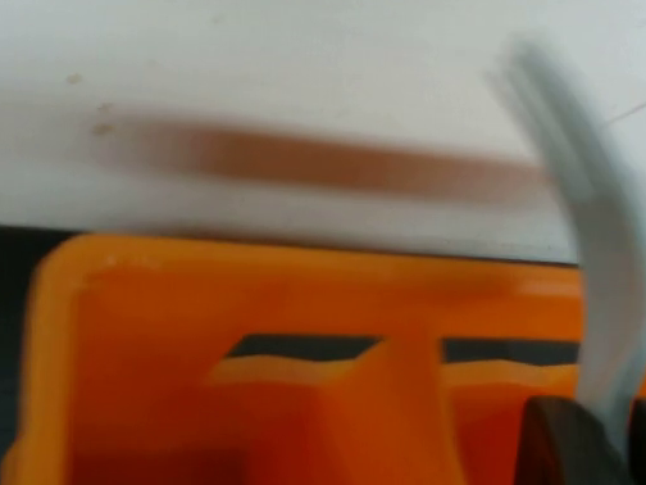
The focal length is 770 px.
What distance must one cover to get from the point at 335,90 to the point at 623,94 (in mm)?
84

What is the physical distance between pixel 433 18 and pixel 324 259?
0.08 meters

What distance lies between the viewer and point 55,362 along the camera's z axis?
0.11m

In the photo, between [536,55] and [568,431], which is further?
[536,55]

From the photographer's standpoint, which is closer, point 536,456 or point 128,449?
point 536,456

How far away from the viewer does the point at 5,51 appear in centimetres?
18.0

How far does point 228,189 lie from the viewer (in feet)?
0.83

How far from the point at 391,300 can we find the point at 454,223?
158 millimetres

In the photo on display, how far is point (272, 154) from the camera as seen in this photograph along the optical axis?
235 mm

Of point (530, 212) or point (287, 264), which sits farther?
point (530, 212)

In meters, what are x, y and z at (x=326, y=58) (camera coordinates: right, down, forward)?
(0.001, -0.046, 0.195)

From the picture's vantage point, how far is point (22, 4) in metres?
0.17

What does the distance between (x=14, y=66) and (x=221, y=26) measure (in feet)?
0.17

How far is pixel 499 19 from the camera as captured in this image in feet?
0.62

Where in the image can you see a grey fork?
(603, 291)

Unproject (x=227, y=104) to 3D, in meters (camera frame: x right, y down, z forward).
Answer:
(-0.026, -0.037, 0.209)

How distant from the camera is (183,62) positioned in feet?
0.63

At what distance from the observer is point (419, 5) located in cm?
18.2
